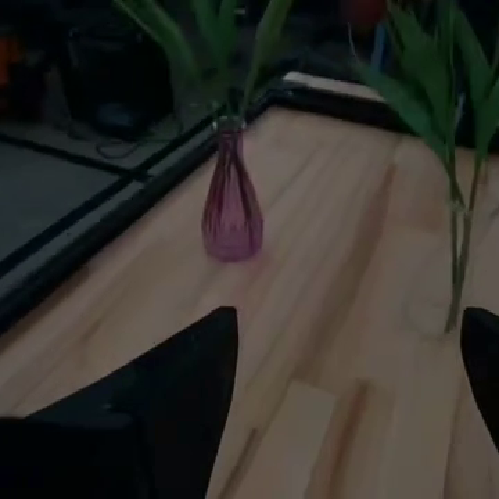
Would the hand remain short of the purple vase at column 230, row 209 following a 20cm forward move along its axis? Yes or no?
Yes

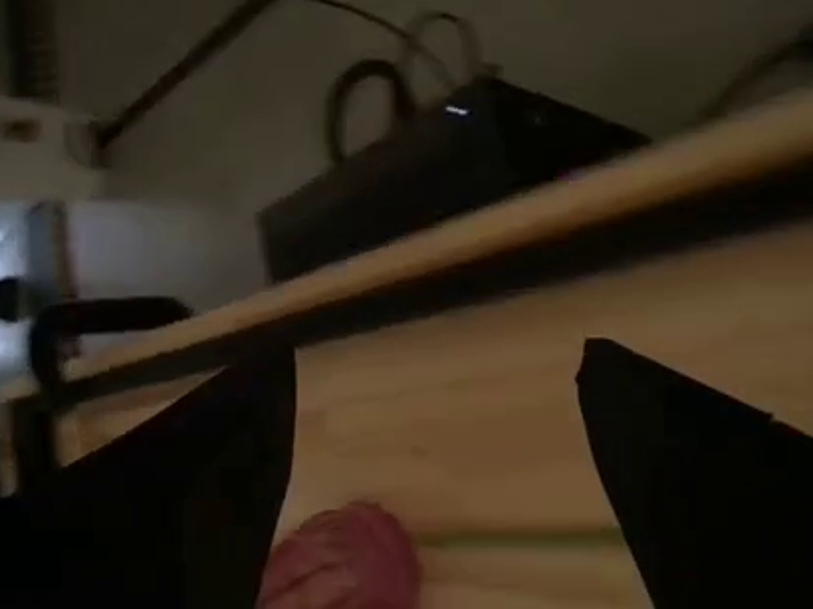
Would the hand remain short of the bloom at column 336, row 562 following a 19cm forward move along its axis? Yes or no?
No

